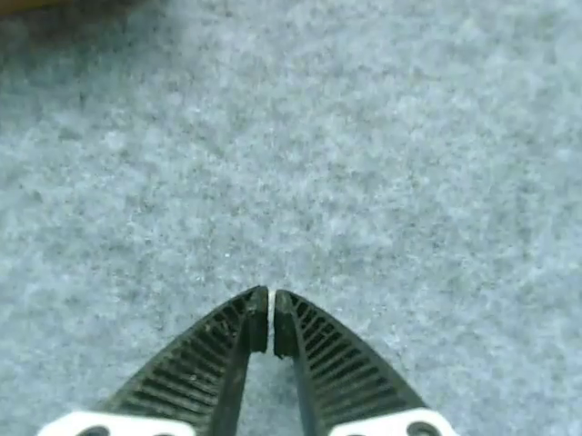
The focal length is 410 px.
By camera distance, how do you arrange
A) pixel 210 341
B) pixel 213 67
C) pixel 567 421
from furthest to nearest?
1. pixel 213 67
2. pixel 567 421
3. pixel 210 341

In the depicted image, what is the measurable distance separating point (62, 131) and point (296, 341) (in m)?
0.120

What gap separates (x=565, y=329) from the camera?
134mm

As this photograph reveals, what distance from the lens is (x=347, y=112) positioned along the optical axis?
0.149m

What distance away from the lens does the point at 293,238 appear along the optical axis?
143 mm

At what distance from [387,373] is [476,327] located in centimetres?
6.1

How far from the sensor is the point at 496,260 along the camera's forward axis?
13.8 centimetres

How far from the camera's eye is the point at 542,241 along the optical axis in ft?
0.454

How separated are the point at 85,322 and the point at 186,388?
0.252ft

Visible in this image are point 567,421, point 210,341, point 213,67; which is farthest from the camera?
point 213,67

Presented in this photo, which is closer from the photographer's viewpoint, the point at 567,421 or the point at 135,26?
the point at 567,421

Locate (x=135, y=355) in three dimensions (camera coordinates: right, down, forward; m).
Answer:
(-0.056, 0.046, 0.139)

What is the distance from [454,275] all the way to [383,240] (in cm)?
2.6

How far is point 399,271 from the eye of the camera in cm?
13.9

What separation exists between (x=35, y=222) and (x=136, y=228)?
3.8cm

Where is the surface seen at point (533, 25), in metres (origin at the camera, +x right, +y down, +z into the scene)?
(0.086, -0.071, 0.152)

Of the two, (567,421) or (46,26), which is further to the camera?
(46,26)

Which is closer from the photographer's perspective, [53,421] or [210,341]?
[210,341]

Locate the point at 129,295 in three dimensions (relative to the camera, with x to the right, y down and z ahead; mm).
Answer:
(-59, 27, 142)

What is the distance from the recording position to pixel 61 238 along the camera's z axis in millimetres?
147

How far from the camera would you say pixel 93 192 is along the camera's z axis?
14.9 centimetres

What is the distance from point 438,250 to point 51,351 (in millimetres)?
136

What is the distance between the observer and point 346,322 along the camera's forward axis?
0.137 meters
